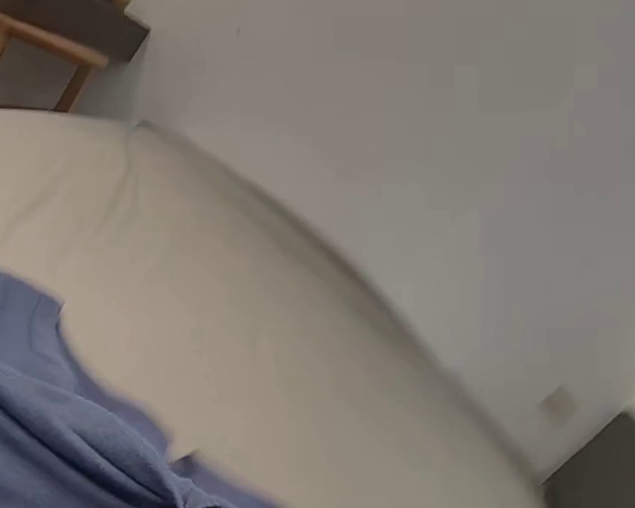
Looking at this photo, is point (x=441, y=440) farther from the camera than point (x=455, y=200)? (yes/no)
no
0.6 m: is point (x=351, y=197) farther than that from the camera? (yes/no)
yes
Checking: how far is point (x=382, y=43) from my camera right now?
1.27 m
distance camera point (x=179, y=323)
0.41 m
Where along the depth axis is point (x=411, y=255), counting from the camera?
1.40 m
